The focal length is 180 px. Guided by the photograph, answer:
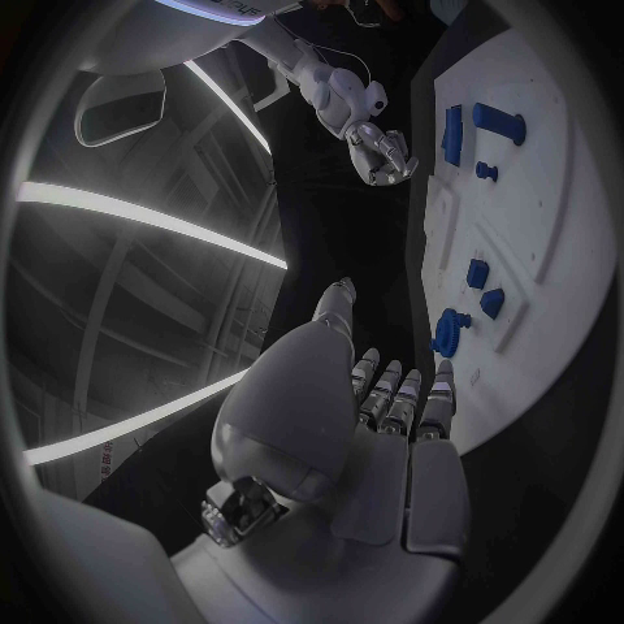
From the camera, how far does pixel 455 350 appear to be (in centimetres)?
17.8
